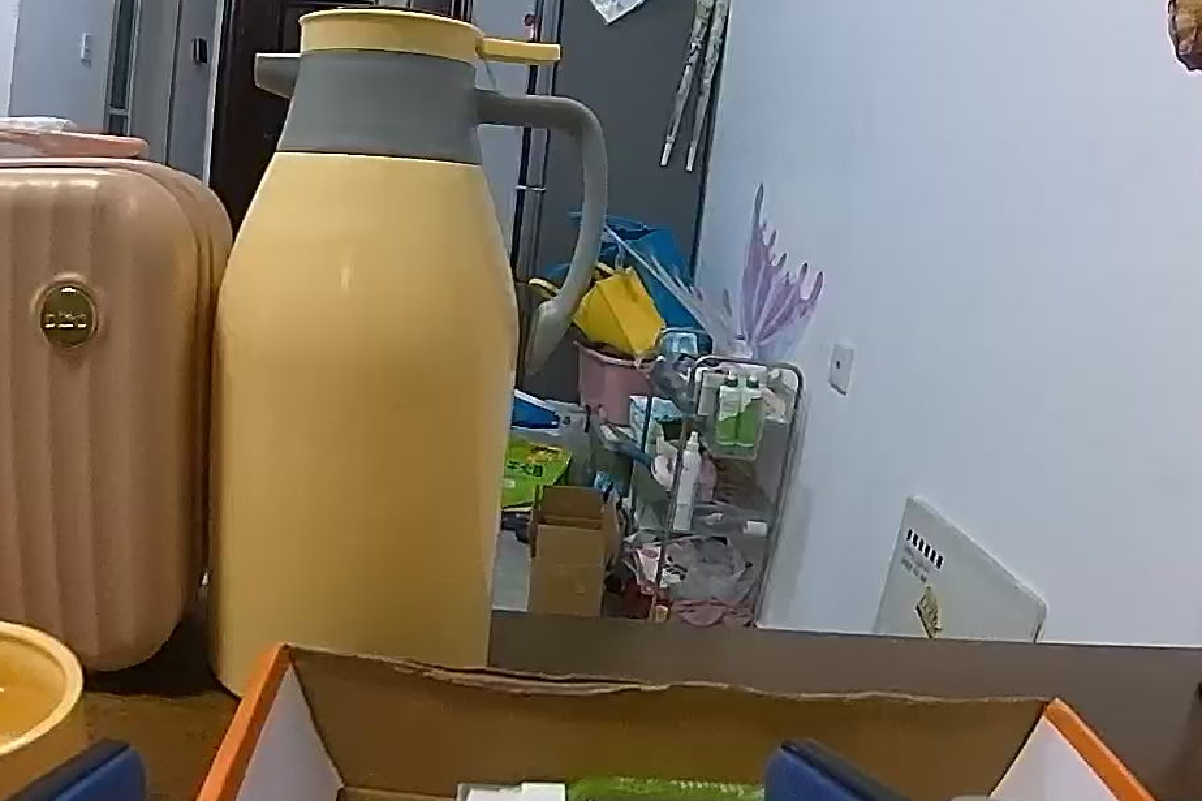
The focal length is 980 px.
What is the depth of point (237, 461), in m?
0.414
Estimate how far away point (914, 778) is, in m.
0.372
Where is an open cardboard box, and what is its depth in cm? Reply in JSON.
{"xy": [672, 703], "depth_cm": 36.3}
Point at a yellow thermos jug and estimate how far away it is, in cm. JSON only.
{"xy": [366, 371], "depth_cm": 39.4}
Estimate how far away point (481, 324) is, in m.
0.414
